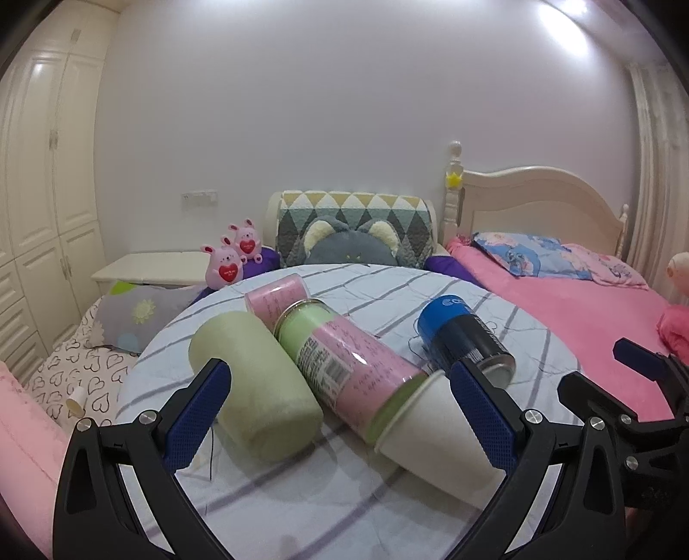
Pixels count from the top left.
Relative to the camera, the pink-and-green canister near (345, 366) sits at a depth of 17.8 centimetres.
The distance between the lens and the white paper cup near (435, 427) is 12.9 centimetres.
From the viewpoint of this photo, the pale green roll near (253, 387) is 14.9 centimetres away.
